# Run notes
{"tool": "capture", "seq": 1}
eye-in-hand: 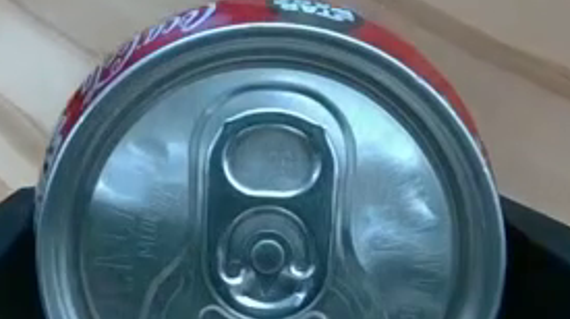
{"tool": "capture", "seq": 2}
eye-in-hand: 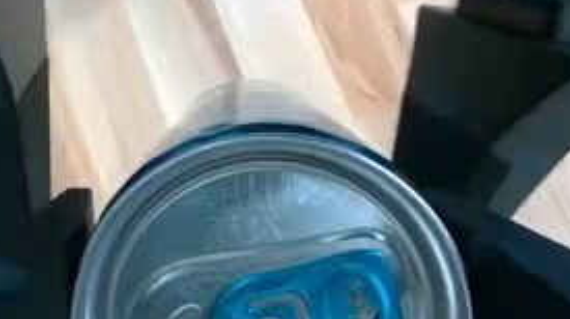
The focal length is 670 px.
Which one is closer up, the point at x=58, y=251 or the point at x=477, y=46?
The point at x=58, y=251
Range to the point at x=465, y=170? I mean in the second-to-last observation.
81 mm
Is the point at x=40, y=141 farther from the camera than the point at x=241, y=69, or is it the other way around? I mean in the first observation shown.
The point at x=40, y=141
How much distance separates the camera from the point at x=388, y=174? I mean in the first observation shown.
81 mm
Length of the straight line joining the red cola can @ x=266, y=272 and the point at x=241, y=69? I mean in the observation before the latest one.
24 mm
